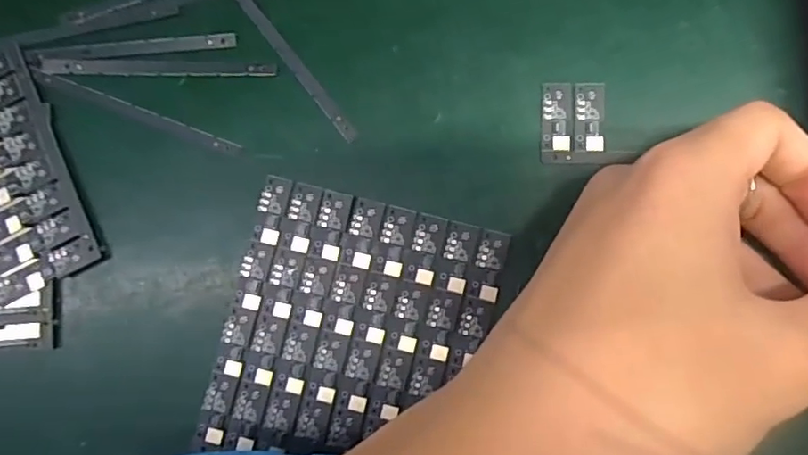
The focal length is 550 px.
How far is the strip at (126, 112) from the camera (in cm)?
21.5
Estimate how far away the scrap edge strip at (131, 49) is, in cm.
21.6
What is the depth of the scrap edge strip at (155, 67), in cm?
21.5
